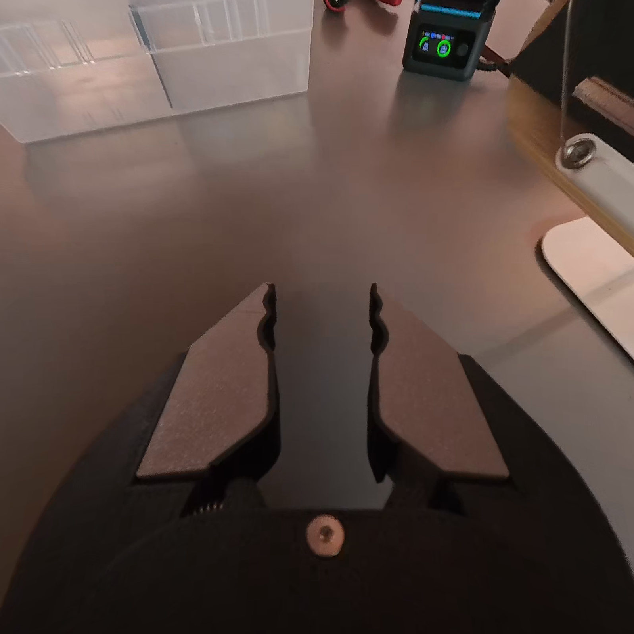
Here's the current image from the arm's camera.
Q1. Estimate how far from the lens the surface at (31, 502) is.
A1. 15.2 centimeters

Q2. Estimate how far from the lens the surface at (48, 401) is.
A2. 17.6 centimeters

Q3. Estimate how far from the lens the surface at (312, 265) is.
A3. 21.9 centimeters

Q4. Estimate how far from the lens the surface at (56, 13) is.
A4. 22.4 centimeters

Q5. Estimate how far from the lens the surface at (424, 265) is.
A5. 21.7 centimeters

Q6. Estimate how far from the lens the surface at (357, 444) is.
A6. 16.2 centimeters

